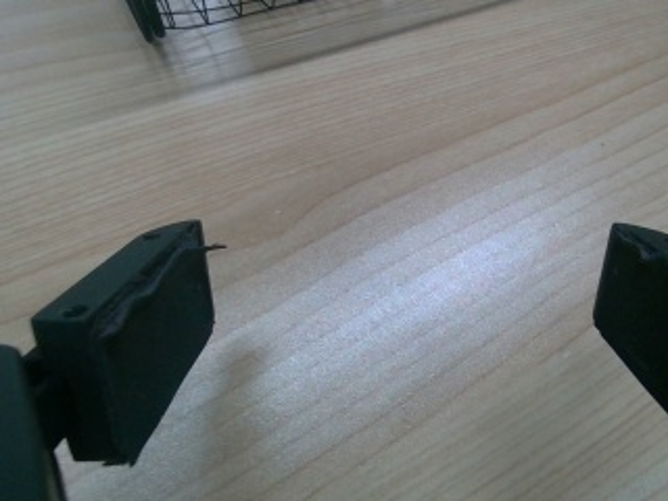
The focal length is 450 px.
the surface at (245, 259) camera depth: 137 mm
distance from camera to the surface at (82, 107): 165 mm
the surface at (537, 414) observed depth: 114 mm
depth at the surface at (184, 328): 87 mm
